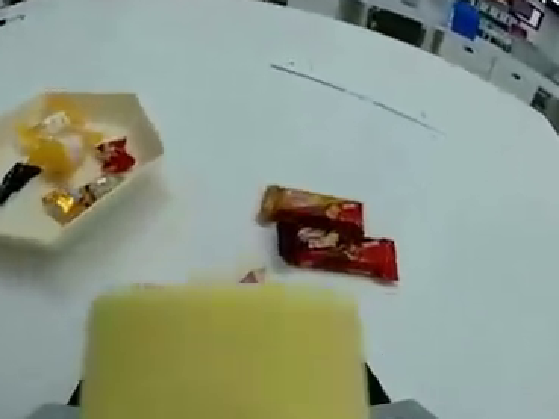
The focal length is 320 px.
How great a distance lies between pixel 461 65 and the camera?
180.2 cm

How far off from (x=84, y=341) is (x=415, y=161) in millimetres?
370

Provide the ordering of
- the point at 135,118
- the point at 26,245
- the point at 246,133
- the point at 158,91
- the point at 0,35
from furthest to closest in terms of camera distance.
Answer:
the point at 0,35 > the point at 158,91 > the point at 246,133 > the point at 135,118 > the point at 26,245

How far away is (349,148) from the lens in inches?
13.54

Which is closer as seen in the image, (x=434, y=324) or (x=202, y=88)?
(x=434, y=324)

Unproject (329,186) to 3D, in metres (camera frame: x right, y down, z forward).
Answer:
(0.046, -0.020, 0.292)

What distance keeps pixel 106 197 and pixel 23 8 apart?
1.48 m

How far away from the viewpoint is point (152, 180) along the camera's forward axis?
0.835 feet

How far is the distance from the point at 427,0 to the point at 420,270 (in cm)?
237.0

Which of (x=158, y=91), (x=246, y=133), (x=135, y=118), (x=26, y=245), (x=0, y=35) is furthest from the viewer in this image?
(x=0, y=35)

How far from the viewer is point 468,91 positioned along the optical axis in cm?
65.1

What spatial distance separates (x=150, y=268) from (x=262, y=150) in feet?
0.55

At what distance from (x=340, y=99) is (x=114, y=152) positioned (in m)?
0.32

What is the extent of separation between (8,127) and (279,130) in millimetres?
301

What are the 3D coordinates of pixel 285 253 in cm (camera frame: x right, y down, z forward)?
(0.4, 3.0, 22.0)

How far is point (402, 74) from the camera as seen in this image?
1.948ft

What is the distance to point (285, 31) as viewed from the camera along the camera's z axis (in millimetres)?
684

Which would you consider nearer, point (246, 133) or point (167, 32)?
point (246, 133)

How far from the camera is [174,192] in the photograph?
9.84 inches

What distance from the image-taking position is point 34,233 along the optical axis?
0.18m

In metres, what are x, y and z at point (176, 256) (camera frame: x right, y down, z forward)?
(-0.070, 0.033, 0.209)

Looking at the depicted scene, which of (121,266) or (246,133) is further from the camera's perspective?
(246,133)

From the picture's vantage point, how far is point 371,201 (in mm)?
288
